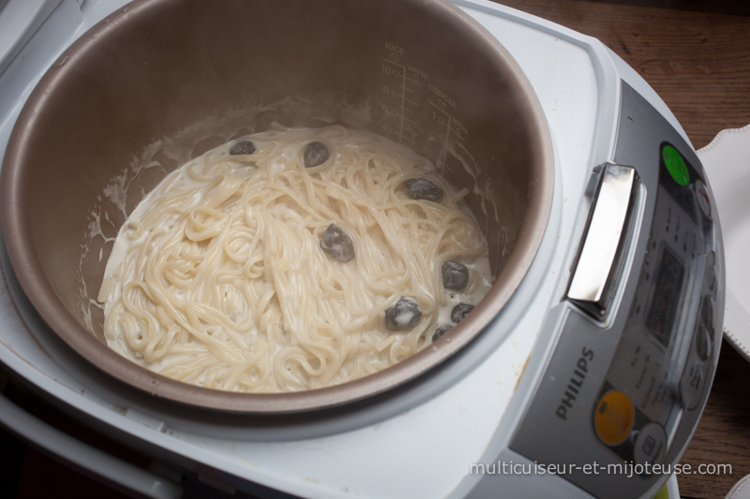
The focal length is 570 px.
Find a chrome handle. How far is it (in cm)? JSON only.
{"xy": [603, 240], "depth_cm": 24.1}
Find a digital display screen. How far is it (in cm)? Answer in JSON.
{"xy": [666, 298], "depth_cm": 24.2}
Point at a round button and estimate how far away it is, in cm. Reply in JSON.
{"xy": [614, 418], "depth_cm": 22.3}
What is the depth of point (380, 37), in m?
0.334
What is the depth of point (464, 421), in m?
0.223
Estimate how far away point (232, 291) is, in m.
0.353
